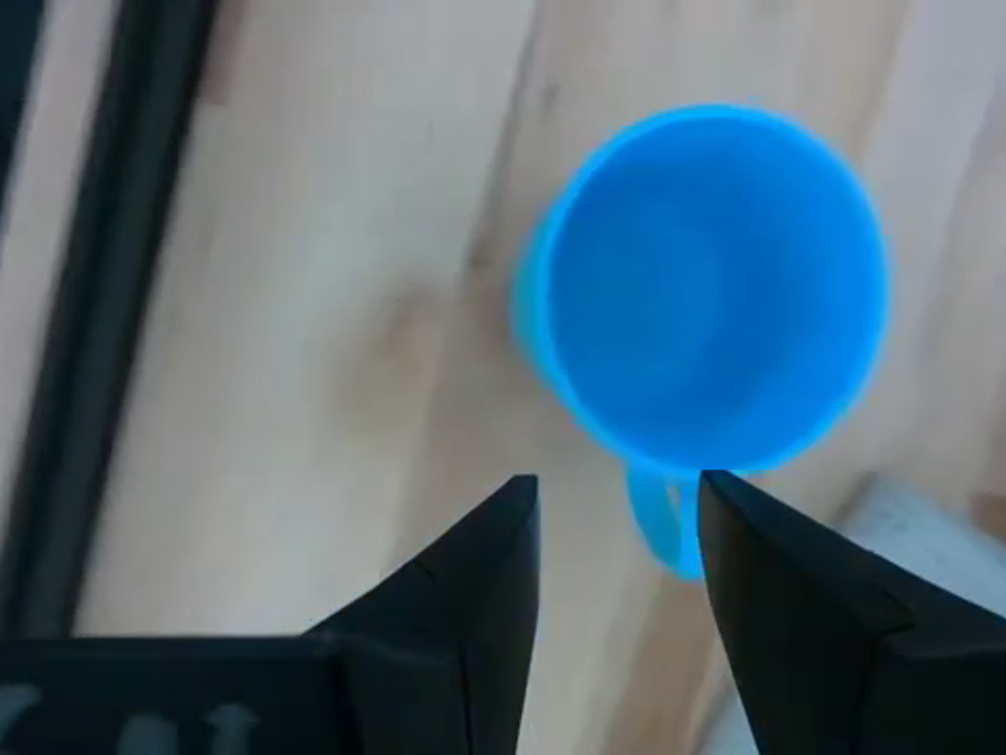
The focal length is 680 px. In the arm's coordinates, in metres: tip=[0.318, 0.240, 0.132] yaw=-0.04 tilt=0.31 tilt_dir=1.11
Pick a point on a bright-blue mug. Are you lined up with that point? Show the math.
Bright-blue mug: at (698, 315)
Where the gripper would land: (534, 412)
Offset right in the picture ≈ 0.061 m
Offset up in the picture ≈ 0.034 m
Picture right, in the arm's axes = (cos(yaw), sin(yaw)) = (cos(-0.04), sin(-0.04)) = (0.999, -0.040)
Picture up, in the arm's axes = (-sin(yaw), cos(yaw)) = (0.040, 0.999)
Move = offset right · picture right + offset up · picture up = 0.061 · (0.999, -0.040) + 0.034 · (0.040, 0.999) = (0.062, 0.032) m
Target = tip + move = (0.318, 0.240) + (0.062, 0.032) = (0.380, 0.272) m
Length of the move = √(0.062² + 0.032²) = 0.070 m
Lined up (within 0.02 m)? 0.070 ≥ 0.02, so no
